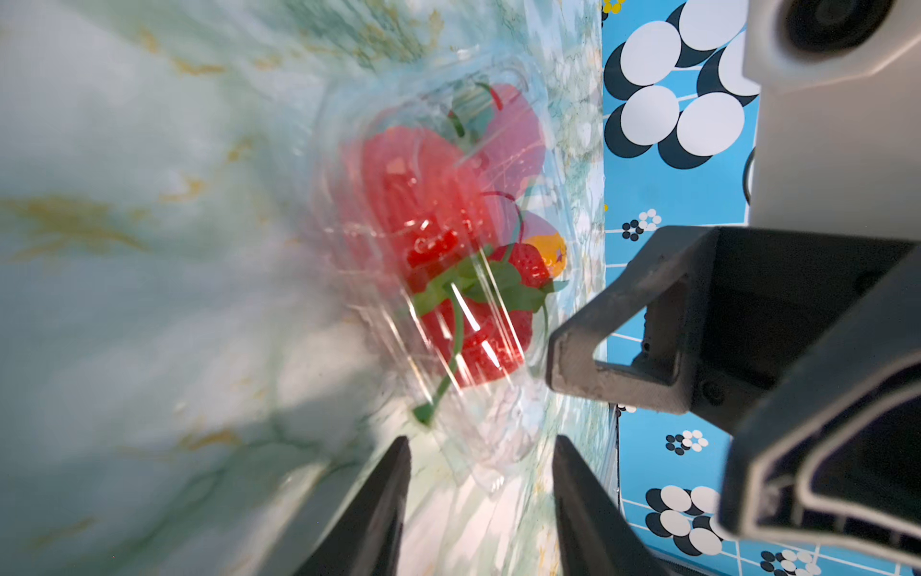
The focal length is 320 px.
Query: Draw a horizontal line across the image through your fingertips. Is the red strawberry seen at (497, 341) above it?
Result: Yes
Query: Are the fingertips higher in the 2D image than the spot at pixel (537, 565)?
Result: Yes
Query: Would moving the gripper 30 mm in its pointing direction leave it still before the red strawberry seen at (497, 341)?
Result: No
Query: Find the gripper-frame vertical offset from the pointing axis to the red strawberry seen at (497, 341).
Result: 25 mm up
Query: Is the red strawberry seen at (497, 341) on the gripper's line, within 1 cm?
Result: No
